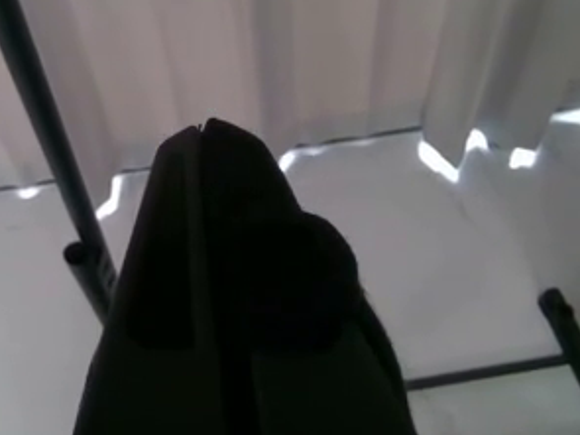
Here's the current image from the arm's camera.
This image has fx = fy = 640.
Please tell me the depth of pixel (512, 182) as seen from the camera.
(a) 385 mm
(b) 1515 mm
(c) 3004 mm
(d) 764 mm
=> (b) 1515 mm
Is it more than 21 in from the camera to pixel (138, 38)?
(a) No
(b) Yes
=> (b) Yes
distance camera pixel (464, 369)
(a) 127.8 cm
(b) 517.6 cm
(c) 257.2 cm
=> (a) 127.8 cm
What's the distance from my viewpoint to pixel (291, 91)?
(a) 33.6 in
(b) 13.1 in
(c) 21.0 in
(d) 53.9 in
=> (d) 53.9 in
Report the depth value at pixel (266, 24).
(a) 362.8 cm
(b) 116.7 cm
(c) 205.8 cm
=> (b) 116.7 cm
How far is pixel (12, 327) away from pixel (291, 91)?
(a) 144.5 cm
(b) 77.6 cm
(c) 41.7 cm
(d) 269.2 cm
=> (b) 77.6 cm
